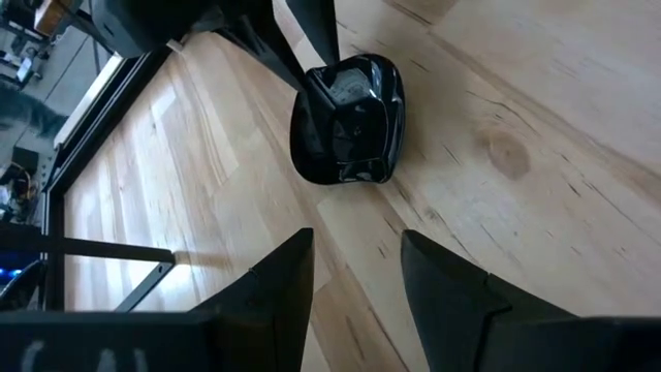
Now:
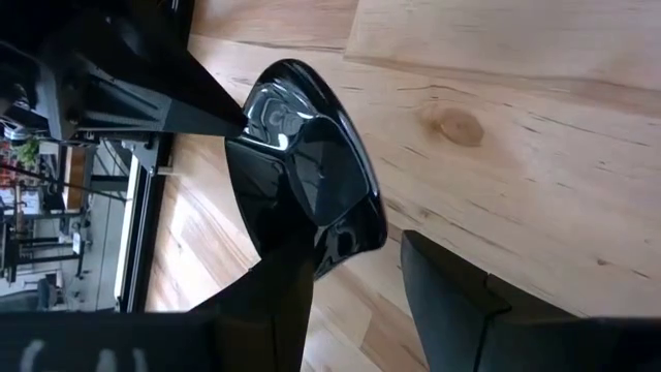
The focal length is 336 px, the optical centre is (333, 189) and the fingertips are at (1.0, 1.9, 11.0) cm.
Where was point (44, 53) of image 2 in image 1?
out of view
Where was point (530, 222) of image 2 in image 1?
[528, 268]
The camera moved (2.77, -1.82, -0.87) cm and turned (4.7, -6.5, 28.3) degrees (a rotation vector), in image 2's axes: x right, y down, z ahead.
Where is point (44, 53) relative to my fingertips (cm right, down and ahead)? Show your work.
In image 1: out of view, so can't triangulate
Depth by eye ≈ 11.1 cm
Right of the camera ≈ -9.7 cm
Down from the camera ≈ -4.6 cm
Offset = (right, down, depth) - fingertips = (-9.7, -4.6, 11.1) - (1.0, 1.9, 11.0) = (-10.7, -6.5, 0.1) cm
Would closing now pinch that exact spot? no
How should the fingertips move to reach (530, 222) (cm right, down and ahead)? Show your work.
In image 1: (528, 268)
Lens distortion: small
With the camera's turn undone = (528, 268) rotated by (-4.7, 6.5, -28.3) degrees = (607, 182)
Disparity in x = 607 - 530 = 77 px
Pixels from centre = 607 - 333 = 274 px
Depth = (focal length × move right - pixels from centre × move ahead) / disparity = (336 × 2.77 - 274 × (-0.87)) / 77 = (930.72 - (-238.38)) / 77 = 1169.1 / 77 = 15.2 cm
Right of the camera = (x - centre x) × depth / focal length = (530 - 333) × 15.2 / 336 = 8.9 cm
Down from the camera = (y - centre y) × depth / focal length = (222 - 189) × 15.2 / 336 = 1.5 cm
Offset = (right, down, depth) - fingertips = (8.9, 1.5, 15.2) - (1.0, 1.9, 11.0) = (7.9, -0.4, 4.2) cm
Would closing now pinch that exact spot? no
